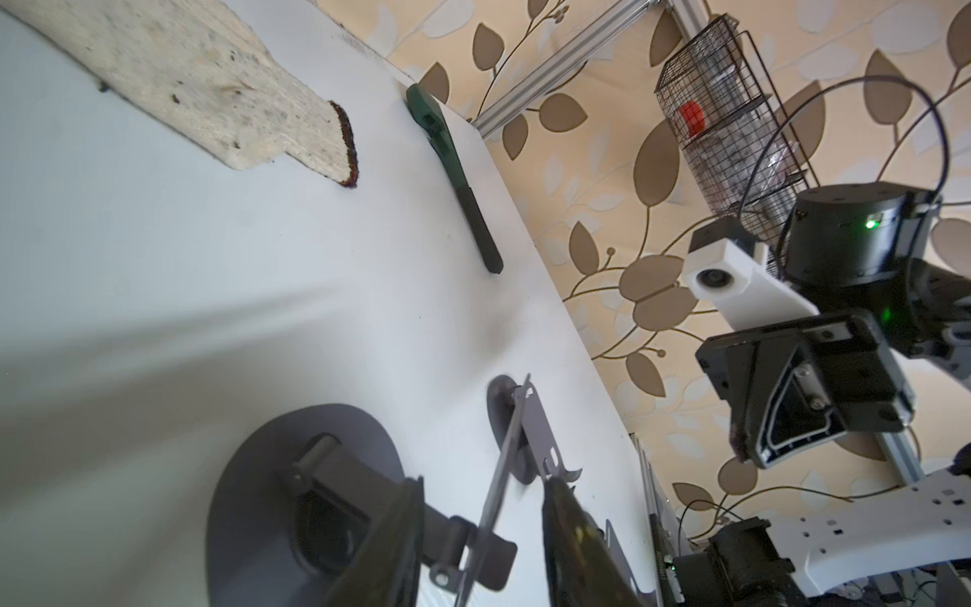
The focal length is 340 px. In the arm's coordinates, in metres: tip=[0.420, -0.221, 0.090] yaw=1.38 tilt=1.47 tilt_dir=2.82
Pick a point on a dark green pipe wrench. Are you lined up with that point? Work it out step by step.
Dark green pipe wrench: at (423, 106)
Spot straight below the gripper: (321, 559)
Error right in the image ≈ -0.074 m (measured in the arm's xy plane; from this camera angle, the point appears right of the landing spot)
Error up in the image ≈ 0.389 m
Image right, in the arm's axes = (cos(yaw), sin(yaw)) = (cos(1.38), sin(1.38)) = (0.190, 0.982)
Image up, in the arm's axes = (-sin(yaw), cos(yaw)) = (-0.982, 0.190)
Move = error right · image right + error up · image up = -0.074 · (0.190, 0.982) + 0.389 · (-0.982, 0.190) = (-0.396, 0.001) m
New position = tip + move = (0.420, -0.221) + (-0.396, 0.001) = (0.024, -0.220) m
Distance to move = √((-0.396)² + 0.001²) = 0.396 m
Lined up (within 0.02 m)? 0.396 ≥ 0.02, so no
